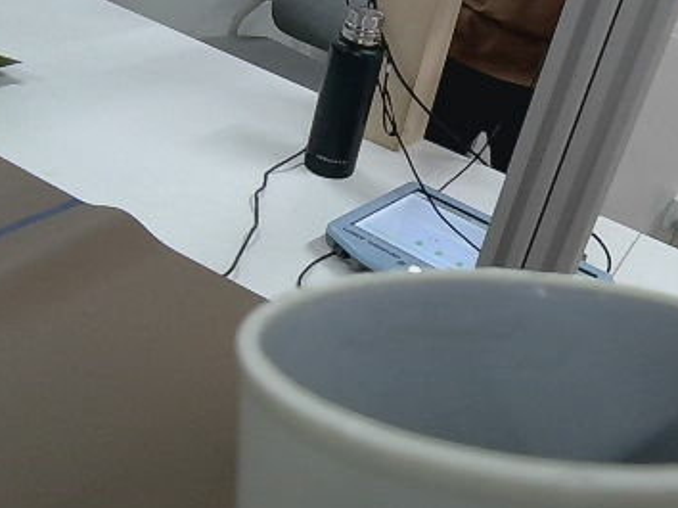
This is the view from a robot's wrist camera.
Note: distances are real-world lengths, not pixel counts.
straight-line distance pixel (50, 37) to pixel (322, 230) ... 63 cm
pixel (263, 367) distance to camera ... 11 cm
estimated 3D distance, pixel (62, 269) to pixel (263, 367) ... 64 cm
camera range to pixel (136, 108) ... 126 cm
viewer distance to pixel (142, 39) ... 150 cm
